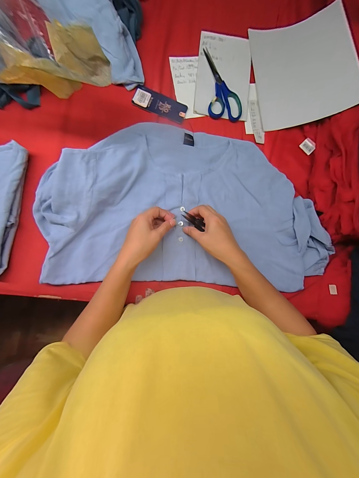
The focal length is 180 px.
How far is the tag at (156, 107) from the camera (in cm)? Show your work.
Edge pixels: (133, 94), (185, 116)
True size ~ 12.7 cm
Size in the image = sqrt((185 - 133)**2 + (116 - 94)**2) = 56 px
Depth = focal length * true size / size in the image = 180 * 12.7 / 56 = 40.8 cm
